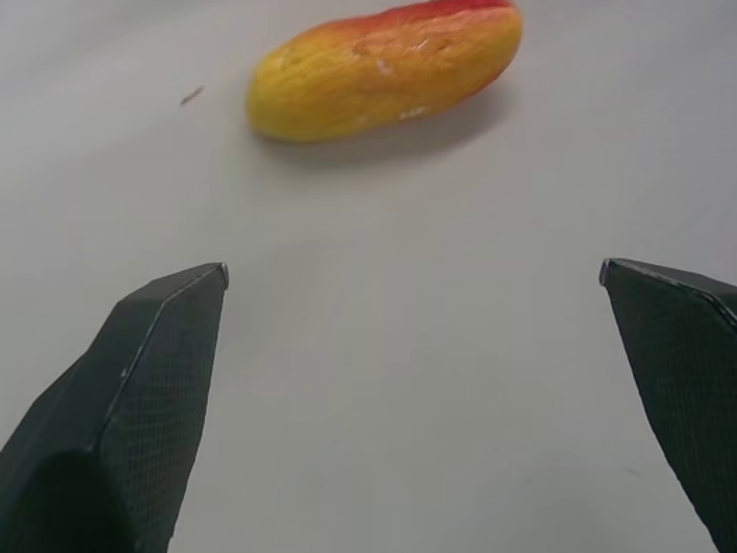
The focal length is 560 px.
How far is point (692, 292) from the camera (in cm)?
7.6
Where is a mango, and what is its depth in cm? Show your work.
Pixel: (357, 75)
Endpoints: (247, 98), (518, 41)
Size in the image = sqrt((518 - 247)^2 + (98 - 41)^2) = 277 px
Actual size: about 10.3 cm
Depth = focal length * actual size / size in the image = 560 * 10.3 / 277 = 20.8 cm
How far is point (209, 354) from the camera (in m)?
0.090
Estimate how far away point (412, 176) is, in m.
0.227
